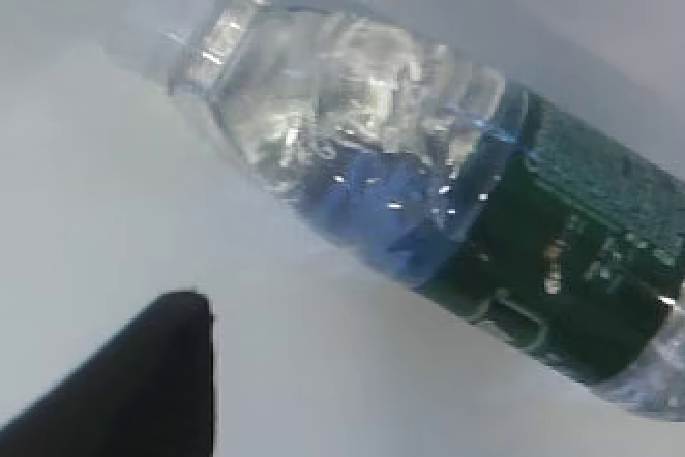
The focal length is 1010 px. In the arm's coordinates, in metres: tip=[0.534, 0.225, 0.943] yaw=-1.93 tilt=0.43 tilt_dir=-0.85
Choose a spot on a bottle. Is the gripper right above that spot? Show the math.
Bottle: pixel (423, 160)
Spot straight below the gripper: (340, 232)
Offset right in the picture ≈ 0.019 m
Offset up in the picture ≈ 0.018 m
Picture right, in the arm's axes = (cos(yaw), sin(yaw)) = (cos(-1.93), sin(-1.93)) = (-0.352, -0.936)
Picture up, in the arm's axes = (-sin(yaw), cos(yaw)) = (0.936, -0.352)
Move = offset right · picture right + offset up · picture up = 0.019 · (-0.352, -0.936) + 0.018 · (0.936, -0.352) = (0.010, -0.024) m
Target = tip + move = (0.534, 0.225) + (0.010, -0.024) = (0.544, 0.201) m
Distance to move = √(0.010² + (-0.024)²) = 0.026 m
Lined up (within 0.02 m)? 0.026 ≥ 0.02, so no
